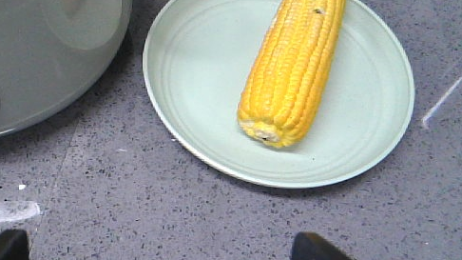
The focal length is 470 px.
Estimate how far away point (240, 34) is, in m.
0.383
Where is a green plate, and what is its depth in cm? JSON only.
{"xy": [204, 38], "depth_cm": 37.7}
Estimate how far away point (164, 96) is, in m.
0.343
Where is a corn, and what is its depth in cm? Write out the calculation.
Position in the image: (282, 91)
Edge pixels: (268, 30), (332, 55)
Span in the image = √((332 − 268)² + (55 − 30)²) = 69 px
Real span ≈ 4.8 cm
Depth = focal length × real span ÷ span in the image = 470 × 4.8 ÷ 69 = 32.7 cm
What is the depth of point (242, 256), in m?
0.305
